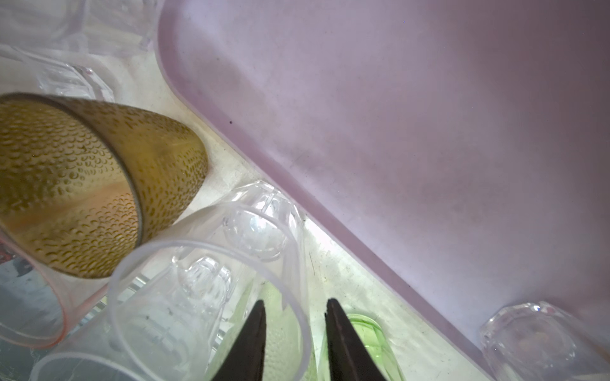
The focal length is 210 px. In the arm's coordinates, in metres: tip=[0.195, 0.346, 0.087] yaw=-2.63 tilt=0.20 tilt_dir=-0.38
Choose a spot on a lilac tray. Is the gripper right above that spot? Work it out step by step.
Lilac tray: pixel (424, 116)
Where the gripper would land: (302, 229)
Gap right in the image: about 0.072 m
Gap up in the image: about 0.077 m
Image right, in the arm's axes = (cos(yaw), sin(yaw)) = (cos(-2.63), sin(-2.63)) = (-0.872, -0.490)
Image up, in the arm's axes = (-sin(yaw), cos(yaw)) = (0.490, -0.872)
Move = gap right * image right + gap up * image up = 0.072 * (-0.872, -0.490) + 0.077 * (0.490, -0.872) = (-0.025, -0.102) m
Target = tip + move = (0.195, 0.346) + (-0.025, -0.102) = (0.170, 0.244) m
Distance to move = sqrt((-0.025)^2 + (-0.102)^2) = 0.105 m
Lined up (within 0.02 m)? 0.105 >= 0.02, so no
